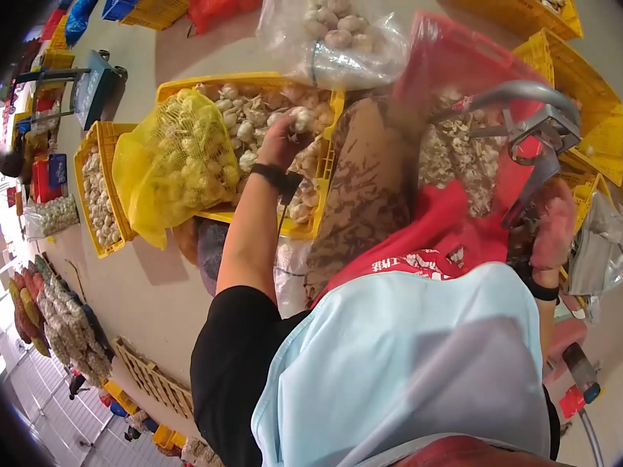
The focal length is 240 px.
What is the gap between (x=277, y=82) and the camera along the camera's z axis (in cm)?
48.6

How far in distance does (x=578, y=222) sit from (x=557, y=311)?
0.908 ft

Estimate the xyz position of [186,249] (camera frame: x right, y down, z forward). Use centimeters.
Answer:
(-42.3, 5.5, 73.0)

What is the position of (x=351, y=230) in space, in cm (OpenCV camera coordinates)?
(6.1, -0.5, 36.9)

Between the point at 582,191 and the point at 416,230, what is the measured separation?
2.227ft

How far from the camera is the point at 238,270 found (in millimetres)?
307

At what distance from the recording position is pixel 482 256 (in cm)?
41.6

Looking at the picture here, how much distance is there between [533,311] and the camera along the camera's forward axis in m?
0.15

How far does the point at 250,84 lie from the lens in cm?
49.0

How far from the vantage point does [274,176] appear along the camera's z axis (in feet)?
1.38

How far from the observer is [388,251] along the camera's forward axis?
370 mm

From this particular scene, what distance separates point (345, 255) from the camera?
0.38m

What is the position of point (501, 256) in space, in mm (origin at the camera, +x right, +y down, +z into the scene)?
(406, 52, 394)

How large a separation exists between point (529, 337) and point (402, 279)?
0.15 m

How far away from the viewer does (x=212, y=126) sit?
0.47 meters

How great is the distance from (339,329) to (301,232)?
1.402 ft

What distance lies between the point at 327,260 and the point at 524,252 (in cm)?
44.3
